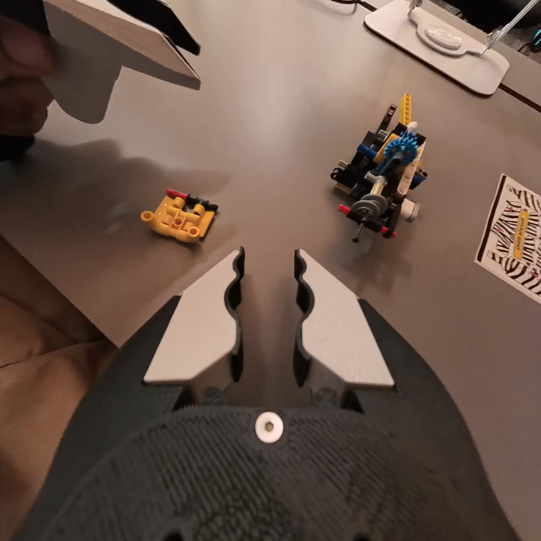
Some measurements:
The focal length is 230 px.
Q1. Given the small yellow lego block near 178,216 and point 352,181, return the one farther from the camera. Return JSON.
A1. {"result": "point 352,181"}

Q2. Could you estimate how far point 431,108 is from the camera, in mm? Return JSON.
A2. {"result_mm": 294}

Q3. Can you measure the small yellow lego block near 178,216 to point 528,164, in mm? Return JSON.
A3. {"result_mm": 415}

